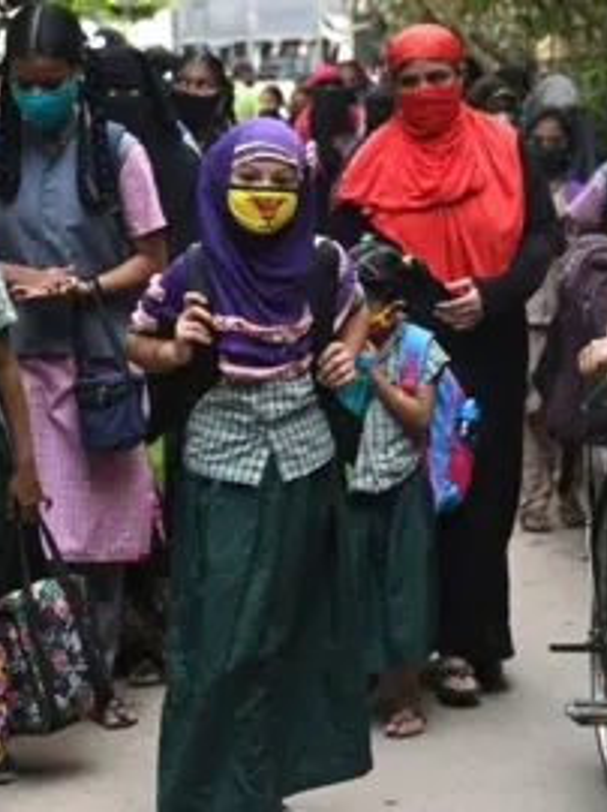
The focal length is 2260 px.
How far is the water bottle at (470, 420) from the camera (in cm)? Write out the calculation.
Endpoints: (473, 397), (465, 442)
True size: about 12.9 cm
Size in the image = sqrt((473 - 465)^2 + (442 - 397)^2) = 46 px
Depth = focal length * true size / size in the image = 2260 * 12.9 / 46 = 633.8 cm
